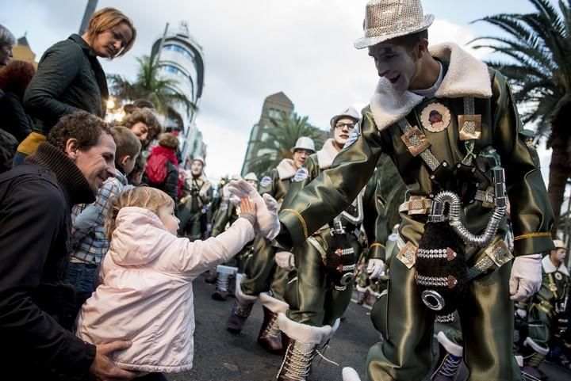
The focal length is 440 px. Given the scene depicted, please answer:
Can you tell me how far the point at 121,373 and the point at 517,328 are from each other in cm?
847

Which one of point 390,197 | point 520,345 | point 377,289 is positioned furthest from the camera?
point 390,197

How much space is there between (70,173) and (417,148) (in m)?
1.78

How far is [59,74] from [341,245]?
2516 mm

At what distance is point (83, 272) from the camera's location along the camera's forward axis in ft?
8.95

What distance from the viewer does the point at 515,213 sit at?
2436 mm

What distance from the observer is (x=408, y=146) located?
8.07ft

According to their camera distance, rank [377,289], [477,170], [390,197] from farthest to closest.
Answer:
[390,197]
[377,289]
[477,170]

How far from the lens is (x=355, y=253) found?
4.16 meters

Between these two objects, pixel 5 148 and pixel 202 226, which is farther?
pixel 202 226

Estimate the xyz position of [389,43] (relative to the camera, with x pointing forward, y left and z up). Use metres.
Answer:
(2.36, -0.56, 0.79)

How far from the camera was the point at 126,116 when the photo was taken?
4.30 m

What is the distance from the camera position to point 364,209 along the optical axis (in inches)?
175

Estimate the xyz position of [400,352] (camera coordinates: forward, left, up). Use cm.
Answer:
(219, -58, -81)

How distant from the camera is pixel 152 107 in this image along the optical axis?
521cm

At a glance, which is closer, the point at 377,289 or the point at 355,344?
the point at 355,344

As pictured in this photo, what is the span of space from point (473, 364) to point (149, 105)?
4.54 m

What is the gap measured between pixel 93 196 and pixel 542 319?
6.88 meters

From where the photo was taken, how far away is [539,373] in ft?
20.9

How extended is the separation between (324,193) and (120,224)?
1.09 m

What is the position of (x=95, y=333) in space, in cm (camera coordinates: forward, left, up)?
(202, 87, -66)

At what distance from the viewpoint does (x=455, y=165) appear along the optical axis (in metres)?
2.33

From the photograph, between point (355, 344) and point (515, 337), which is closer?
point (355, 344)
